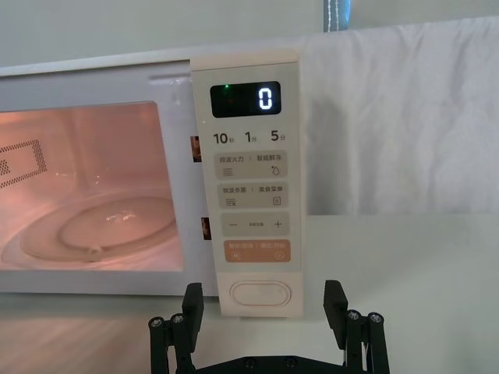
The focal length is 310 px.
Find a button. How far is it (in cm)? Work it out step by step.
Position in the image: (246, 292)
Opposite edges: (230, 293), (290, 293)
Size in the image = 290 - 230 = 60 px
Physical size ≈ 5.6 cm
Distance = focal length · physical size / size in the image = 310 · 5.6 / 60 = 28.9 cm
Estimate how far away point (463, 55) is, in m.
0.499
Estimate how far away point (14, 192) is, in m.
0.462
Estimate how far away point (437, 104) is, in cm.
52.7
